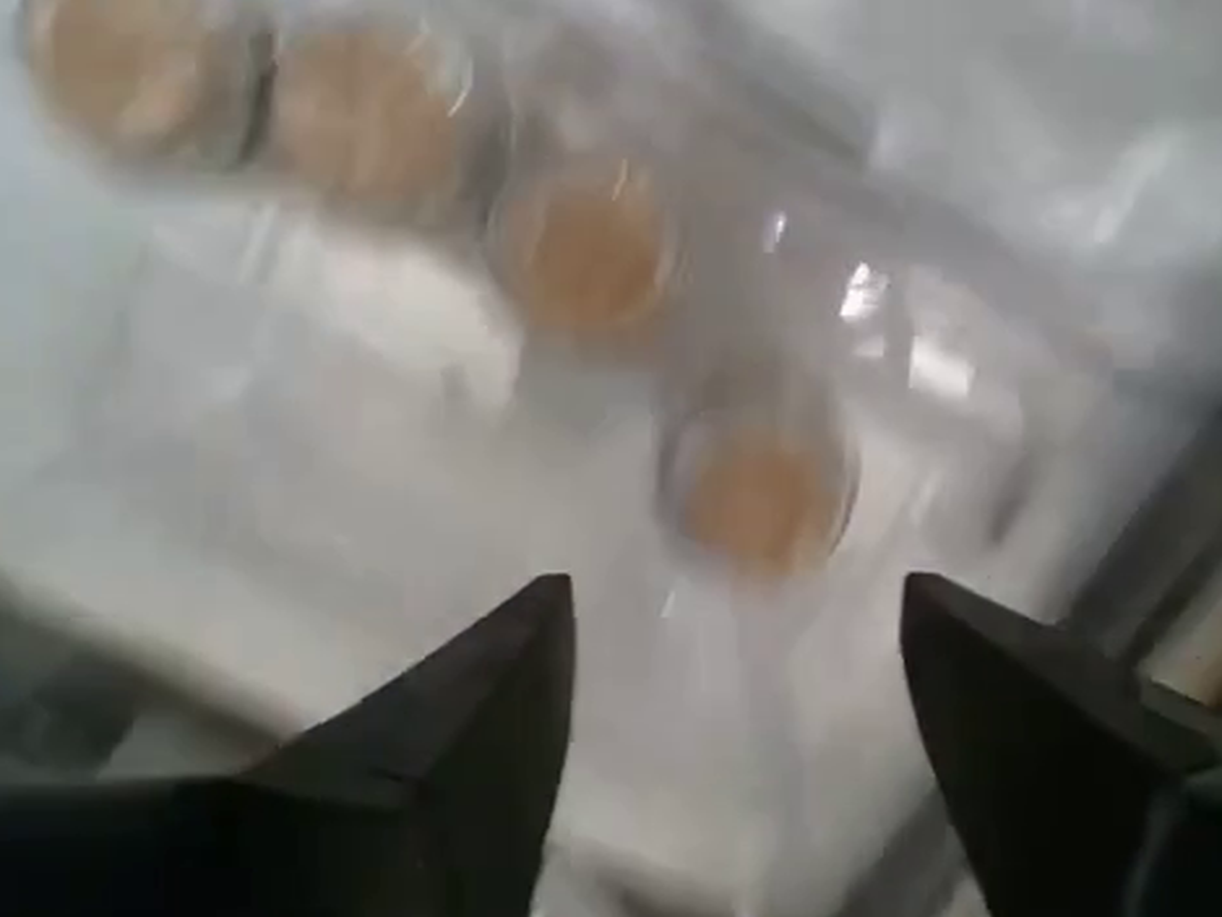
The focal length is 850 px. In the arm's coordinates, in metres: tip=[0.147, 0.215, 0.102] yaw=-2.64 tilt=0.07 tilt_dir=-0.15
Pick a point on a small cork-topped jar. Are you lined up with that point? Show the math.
Small cork-topped jar: at (147, 58)
Spot straight below the gripper: (729, 395)
Error right in the image ≈ -0.098 m
Error up in the image ≈ 0.071 m
Image right, in the arm's axes = (cos(yaw), sin(yaw)) = (cos(-2.64), sin(-2.64)) = (-0.877, -0.481)
Image up, in the arm's axes = (-sin(yaw), cos(yaw)) = (0.481, -0.877)
Move = error right × image right + error up × image up = -0.098 × (-0.877, -0.481) + 0.071 × (0.481, -0.877) = (0.120, -0.015) m
New position = tip + move = (0.147, 0.215) + (0.120, -0.015) = (0.267, 0.200) m
Distance to move = √(0.120² + (-0.015)²) = 0.121 m
Lined up (within 0.02 m)? 0.121 ≥ 0.02, so no
